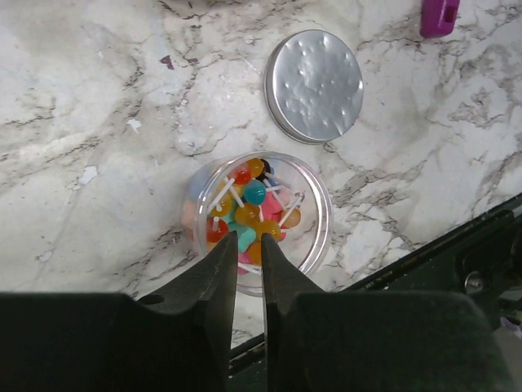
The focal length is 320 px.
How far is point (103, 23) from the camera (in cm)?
19.0
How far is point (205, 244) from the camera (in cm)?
17.6
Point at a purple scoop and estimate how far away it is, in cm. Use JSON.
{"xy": [439, 12], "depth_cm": 27.1}
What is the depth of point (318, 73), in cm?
24.1
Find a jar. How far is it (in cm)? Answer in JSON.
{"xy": [305, 245], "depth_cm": 26.1}
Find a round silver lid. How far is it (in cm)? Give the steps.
Pixel: (312, 73)
Edges: (314, 30), (314, 143)
Apparent size = 143 − 30 = 113 px
Actual size ≈ 8.3 cm
Depth = focal length × actual size / apparent size = 320 × 8.3 / 113 = 23.5 cm
